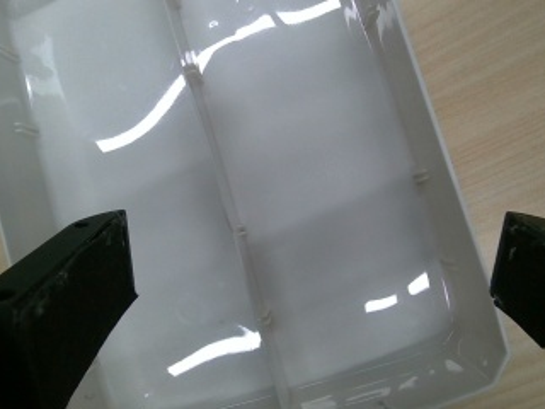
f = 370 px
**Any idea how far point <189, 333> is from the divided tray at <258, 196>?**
6.9 centimeters

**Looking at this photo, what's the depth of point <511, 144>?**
16.0 centimeters

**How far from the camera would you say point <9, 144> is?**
17.5 centimeters

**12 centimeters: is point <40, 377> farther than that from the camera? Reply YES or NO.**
NO

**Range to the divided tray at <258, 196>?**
16.7 centimeters

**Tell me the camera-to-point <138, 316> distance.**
16.8 centimeters

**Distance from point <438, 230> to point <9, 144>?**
20.2 centimeters

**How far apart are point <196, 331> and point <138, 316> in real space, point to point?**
2.8 centimeters

